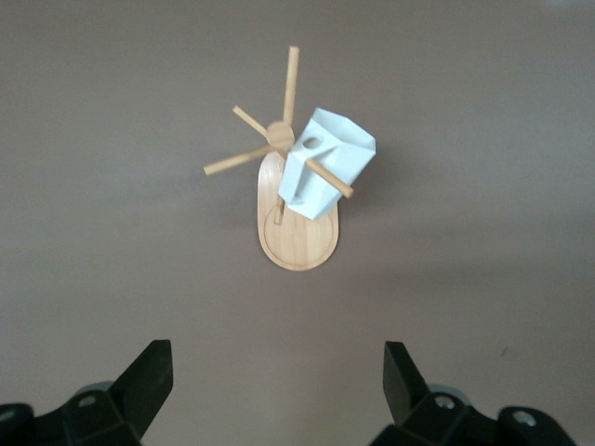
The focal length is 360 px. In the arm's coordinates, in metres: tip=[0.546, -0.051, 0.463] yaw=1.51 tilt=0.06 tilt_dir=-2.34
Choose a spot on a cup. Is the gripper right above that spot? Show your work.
Cup: pixel (350, 151)
Spot straight below the gripper: (306, 249)
Error right in the image ≈ 0.053 m
Error up in the image ≈ 0.127 m
Image right, in the arm's axes = (cos(yaw), sin(yaw)) = (cos(1.51), sin(1.51)) = (0.061, 0.998)
Image up, in the arm's axes = (-sin(yaw), cos(yaw)) = (-0.998, 0.061)
Move = error right · image right + error up · image up = 0.053 · (0.061, 0.998) + 0.127 · (-0.998, 0.061) = (-0.124, 0.061) m
Goal = tip + move = (0.546, -0.051) + (-0.124, 0.061) = (0.422, 0.010) m
Distance to move = √((-0.124)² + 0.061²) = 0.138 m
Lined up (within 0.02 m)? 0.138 ≥ 0.02, so no
